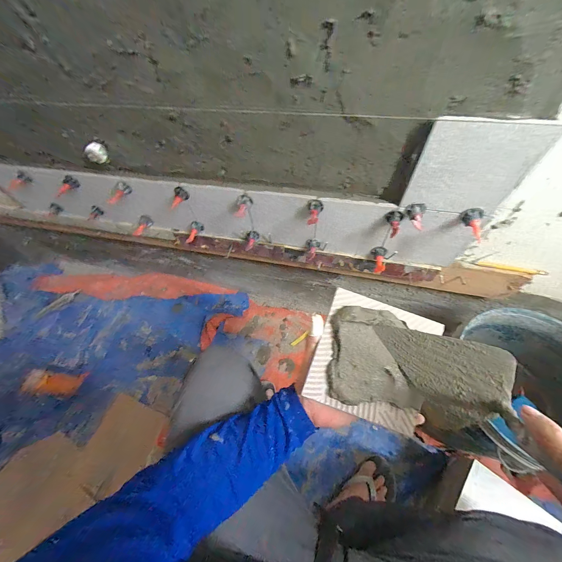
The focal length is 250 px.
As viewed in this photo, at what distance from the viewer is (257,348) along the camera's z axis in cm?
87.1

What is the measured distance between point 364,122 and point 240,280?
2.188 feet

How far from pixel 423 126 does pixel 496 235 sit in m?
0.288

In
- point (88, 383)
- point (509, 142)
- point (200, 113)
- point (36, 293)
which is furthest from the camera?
point (36, 293)

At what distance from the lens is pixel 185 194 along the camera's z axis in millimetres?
543

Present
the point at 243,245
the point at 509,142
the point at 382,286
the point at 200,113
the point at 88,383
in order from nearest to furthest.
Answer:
the point at 509,142 < the point at 200,113 < the point at 243,245 < the point at 382,286 < the point at 88,383

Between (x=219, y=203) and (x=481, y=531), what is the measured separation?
2.468 feet

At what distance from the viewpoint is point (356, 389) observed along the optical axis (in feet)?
0.999

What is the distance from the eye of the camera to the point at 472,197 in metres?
0.413

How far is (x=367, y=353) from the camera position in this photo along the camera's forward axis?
310mm

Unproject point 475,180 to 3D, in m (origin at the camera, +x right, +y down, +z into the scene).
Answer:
(0.306, -0.159, 0.387)

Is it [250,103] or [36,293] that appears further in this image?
[36,293]

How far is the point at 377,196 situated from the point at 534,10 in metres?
0.254

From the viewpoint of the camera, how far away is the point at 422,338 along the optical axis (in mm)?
286

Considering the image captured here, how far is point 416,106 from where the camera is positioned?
0.336 m

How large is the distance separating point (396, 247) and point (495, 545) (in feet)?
1.619

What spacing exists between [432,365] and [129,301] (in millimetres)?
1054

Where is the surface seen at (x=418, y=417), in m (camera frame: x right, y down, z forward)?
(0.174, 0.173, 0.312)

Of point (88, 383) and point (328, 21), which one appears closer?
point (328, 21)

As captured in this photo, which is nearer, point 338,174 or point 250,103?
point 250,103

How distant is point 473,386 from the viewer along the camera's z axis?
264 millimetres

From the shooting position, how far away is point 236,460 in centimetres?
32.4

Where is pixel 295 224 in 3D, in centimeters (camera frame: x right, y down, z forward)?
(3.2, -12.9, 55.9)
